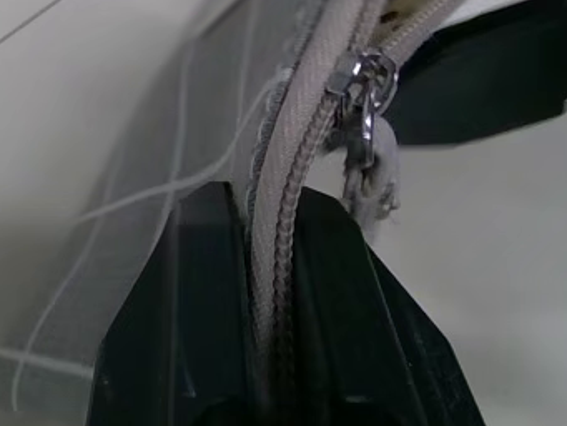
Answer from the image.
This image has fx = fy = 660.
- Give me the depth of the spot at (x=243, y=208).
- 3 in
- If I'm looking through this camera, how far away is the spot at (x=258, y=300)?
- 3 in
- Determine the distance from the spot at (x=65, y=27) to the spot at (x=301, y=69).
- 8 in
- Work out whether the spot at (x=301, y=69) or the spot at (x=65, y=27) is the more distant one.
- the spot at (x=65, y=27)
- Can you tell how far the spot at (x=258, y=152) is from the camera?
- 3 in
- How far does the camera sit from the spot at (x=273, y=331)?
- 3 in
- What's the distance between the spot at (x=243, y=208) and the spot at (x=108, y=350)?
- 1 in
